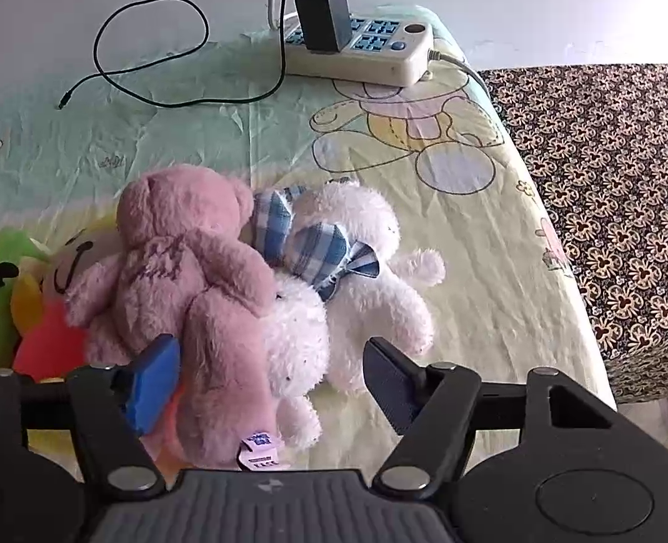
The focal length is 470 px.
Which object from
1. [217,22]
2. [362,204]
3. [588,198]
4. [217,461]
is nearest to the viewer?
[217,461]

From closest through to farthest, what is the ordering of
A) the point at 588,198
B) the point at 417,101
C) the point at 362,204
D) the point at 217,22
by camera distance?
the point at 362,204 < the point at 417,101 < the point at 588,198 < the point at 217,22

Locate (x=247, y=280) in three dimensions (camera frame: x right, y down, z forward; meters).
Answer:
(-0.035, 0.004, 0.186)

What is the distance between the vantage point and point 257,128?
0.427 metres

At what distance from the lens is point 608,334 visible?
0.392 metres

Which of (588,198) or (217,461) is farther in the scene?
(588,198)

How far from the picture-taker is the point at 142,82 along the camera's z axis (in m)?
0.527

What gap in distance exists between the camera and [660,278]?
41.8 cm

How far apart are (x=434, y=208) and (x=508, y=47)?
1.468 ft

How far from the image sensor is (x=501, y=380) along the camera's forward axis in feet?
0.846

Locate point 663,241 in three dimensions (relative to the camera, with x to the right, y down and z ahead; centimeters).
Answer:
(38.7, -2.5, 44.4)

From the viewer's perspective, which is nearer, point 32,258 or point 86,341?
point 86,341

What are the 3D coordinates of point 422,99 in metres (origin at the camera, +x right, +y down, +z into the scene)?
(0.088, -0.163, 0.424)

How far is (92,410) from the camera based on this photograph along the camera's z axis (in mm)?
72

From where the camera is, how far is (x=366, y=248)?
256mm

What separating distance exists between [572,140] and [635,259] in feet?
0.652

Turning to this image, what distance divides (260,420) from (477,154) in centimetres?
29.5

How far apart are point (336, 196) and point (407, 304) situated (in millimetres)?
72

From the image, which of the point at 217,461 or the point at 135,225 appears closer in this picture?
the point at 217,461

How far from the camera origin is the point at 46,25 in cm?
50.0

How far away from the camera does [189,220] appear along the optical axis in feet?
0.652

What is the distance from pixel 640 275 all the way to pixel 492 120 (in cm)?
23.6

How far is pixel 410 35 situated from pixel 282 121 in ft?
0.544
